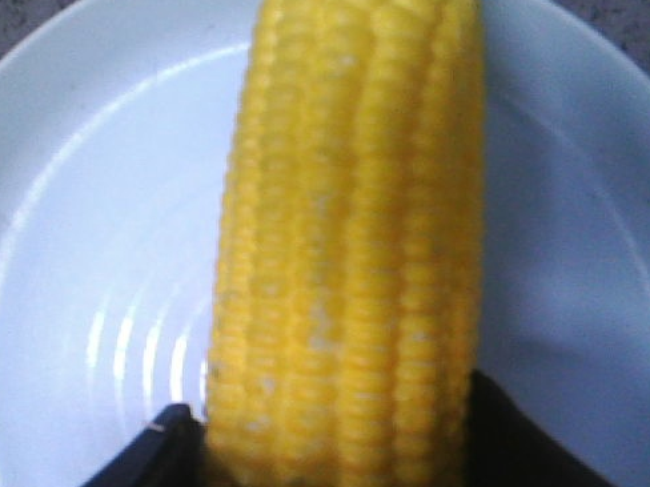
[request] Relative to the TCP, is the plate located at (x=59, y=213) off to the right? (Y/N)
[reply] N.
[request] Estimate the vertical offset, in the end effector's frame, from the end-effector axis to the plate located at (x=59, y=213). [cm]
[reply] 3 centimetres up.
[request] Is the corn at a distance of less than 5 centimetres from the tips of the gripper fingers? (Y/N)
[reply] Y.
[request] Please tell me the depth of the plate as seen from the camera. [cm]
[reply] About 16 centimetres.
